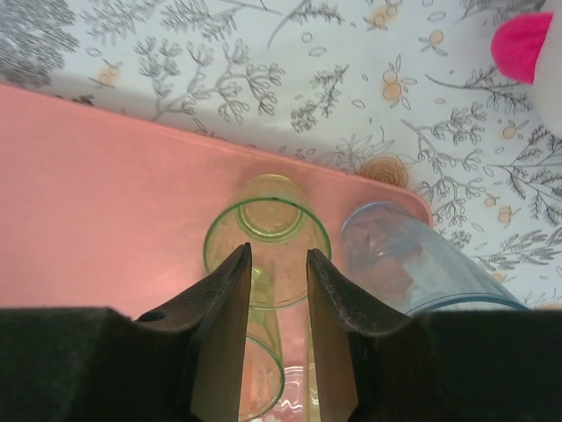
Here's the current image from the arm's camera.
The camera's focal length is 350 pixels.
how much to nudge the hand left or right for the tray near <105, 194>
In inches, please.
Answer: left 5.3 in
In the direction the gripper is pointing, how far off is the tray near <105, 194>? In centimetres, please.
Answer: about 9.8 cm
